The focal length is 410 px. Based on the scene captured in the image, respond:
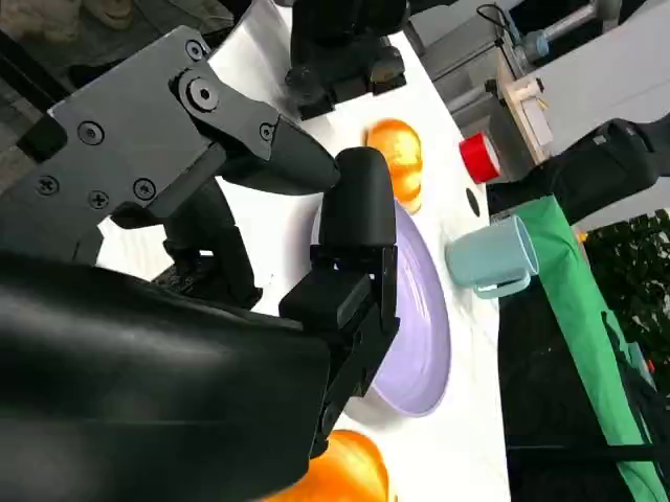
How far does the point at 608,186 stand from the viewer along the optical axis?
122.7 centimetres

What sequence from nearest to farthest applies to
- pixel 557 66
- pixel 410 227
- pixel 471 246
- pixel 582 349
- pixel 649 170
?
pixel 410 227
pixel 471 246
pixel 582 349
pixel 649 170
pixel 557 66

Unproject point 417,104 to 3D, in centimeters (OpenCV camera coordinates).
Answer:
(12.9, -23.9, 64.8)

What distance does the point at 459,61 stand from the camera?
1.937 meters

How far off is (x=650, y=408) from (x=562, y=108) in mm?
1297

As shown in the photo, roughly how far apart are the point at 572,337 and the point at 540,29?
183.6 cm

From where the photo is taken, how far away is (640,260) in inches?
131.97

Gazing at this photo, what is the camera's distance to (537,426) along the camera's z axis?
78.5 centimetres

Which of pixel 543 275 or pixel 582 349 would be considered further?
pixel 543 275

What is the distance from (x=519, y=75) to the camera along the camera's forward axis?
1.903 m

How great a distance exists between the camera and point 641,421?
89.6cm

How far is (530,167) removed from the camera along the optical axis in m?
1.871

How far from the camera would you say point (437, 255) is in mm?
511

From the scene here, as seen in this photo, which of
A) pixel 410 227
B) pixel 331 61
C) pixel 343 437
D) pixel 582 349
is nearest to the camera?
pixel 343 437

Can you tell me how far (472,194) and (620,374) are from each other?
0.567 m

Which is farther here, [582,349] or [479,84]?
[479,84]

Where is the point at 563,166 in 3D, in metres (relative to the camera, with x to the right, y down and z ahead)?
(0.737, -0.286, 1.316)

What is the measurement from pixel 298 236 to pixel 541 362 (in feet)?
2.482

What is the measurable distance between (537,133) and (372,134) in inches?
64.22

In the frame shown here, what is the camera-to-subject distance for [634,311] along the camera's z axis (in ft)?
10.680

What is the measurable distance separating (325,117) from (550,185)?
115.8 cm

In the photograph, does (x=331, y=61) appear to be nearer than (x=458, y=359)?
Yes

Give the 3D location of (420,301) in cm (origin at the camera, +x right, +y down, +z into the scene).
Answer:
(8.4, 4.7, 40.8)
